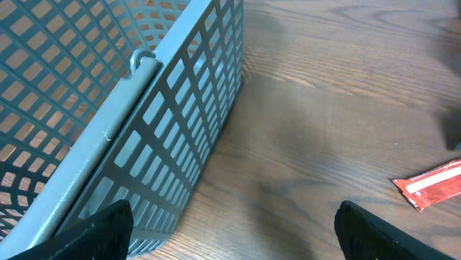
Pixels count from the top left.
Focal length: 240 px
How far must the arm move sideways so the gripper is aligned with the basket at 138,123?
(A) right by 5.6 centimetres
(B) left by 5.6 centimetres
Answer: B
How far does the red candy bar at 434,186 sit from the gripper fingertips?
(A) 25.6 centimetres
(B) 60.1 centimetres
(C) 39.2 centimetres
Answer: C
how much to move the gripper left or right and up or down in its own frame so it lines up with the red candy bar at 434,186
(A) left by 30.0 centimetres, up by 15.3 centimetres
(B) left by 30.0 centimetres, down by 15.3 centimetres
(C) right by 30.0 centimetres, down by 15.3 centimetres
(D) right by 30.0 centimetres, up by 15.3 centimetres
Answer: C
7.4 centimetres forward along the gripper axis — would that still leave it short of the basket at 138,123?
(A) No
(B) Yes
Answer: A
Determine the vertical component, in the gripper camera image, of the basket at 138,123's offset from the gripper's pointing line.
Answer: Up by 1.4 centimetres.
